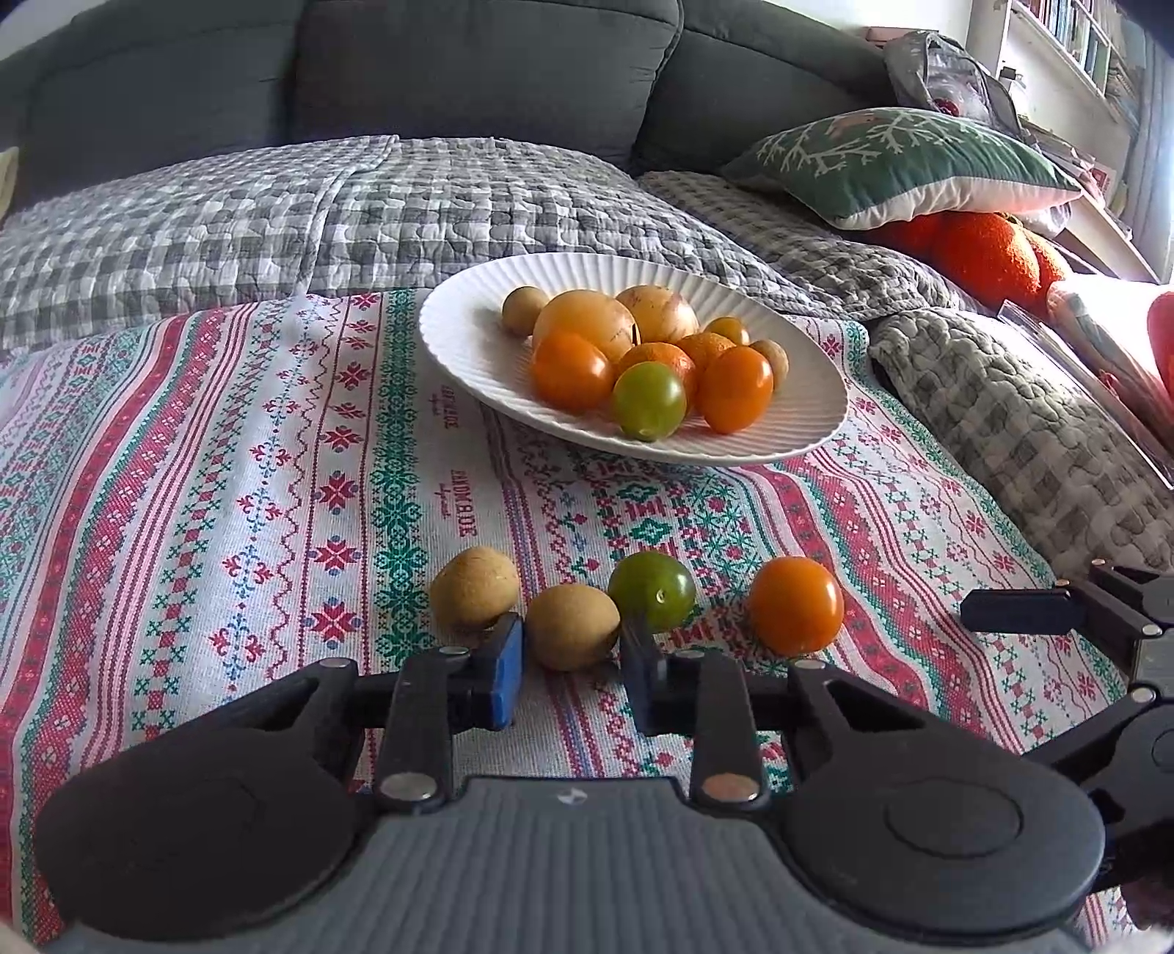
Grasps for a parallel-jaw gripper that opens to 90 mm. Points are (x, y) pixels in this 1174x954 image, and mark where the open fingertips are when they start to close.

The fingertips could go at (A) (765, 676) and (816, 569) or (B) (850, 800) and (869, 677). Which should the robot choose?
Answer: A

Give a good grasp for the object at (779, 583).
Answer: [[748, 548], [832, 686]]

